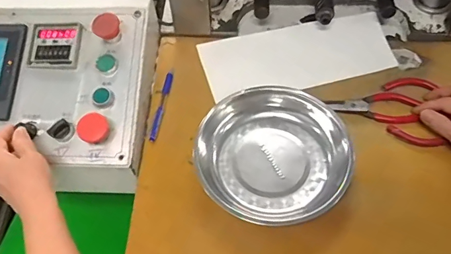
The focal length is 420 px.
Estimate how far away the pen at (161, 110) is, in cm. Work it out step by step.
Edges: (171, 70), (151, 141)
Actual size parallel to the image plane ≈ 10.9 cm
Apparent size = √((171 − 151)² + (141 − 70)²) = 74 px
Depth = focal length × actual size ÷ apparent size = 420 × 10.9 ÷ 74 = 61.9 cm
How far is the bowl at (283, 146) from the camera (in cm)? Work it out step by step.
Edges: (193, 157), (355, 157)
Actual size parallel to the image plane ≈ 21.0 cm
Apparent size = 355 − 193 = 162 px
Depth = focal length × actual size ÷ apparent size = 420 × 21.0 ÷ 162 = 54.4 cm
